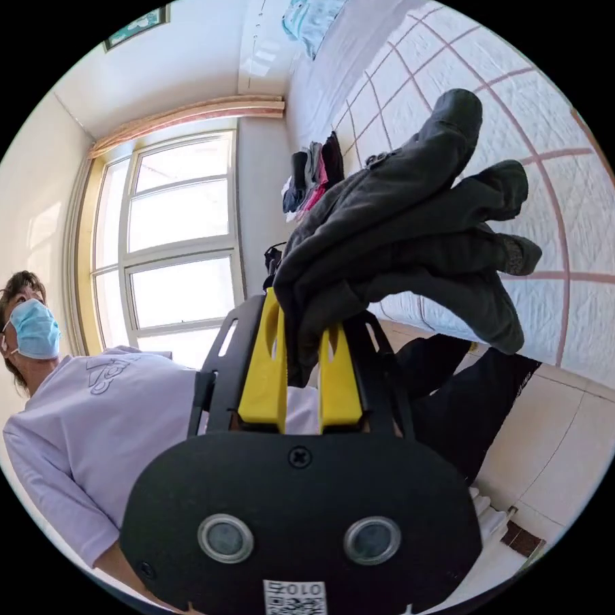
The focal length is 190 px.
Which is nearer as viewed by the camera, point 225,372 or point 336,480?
point 336,480

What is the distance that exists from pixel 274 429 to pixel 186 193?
266.6cm

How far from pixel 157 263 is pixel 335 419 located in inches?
98.73

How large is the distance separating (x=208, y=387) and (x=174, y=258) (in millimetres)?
2368

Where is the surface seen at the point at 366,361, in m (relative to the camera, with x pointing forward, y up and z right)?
(0.078, -0.023, 0.025)

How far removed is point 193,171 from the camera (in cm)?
177.2

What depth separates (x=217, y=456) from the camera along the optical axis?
0.041m

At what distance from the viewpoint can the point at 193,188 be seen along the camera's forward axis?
1.801m

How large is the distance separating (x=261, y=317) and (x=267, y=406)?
0.047 meters

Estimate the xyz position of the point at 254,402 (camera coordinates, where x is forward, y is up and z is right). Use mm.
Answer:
(62, -35, -19)

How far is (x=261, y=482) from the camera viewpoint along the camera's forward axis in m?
0.036

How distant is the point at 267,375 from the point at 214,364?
0.080 feet

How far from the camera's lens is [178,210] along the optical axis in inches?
70.11

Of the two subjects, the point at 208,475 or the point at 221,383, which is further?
the point at 221,383

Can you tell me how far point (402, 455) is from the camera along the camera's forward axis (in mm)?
42

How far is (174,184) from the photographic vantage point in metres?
1.719

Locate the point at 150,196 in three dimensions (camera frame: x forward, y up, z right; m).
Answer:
(1.659, 1.432, -1.977)

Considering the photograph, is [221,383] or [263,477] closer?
[263,477]

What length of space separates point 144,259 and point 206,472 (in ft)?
8.530

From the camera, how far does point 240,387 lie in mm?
67

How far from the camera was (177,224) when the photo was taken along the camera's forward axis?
1.793 metres
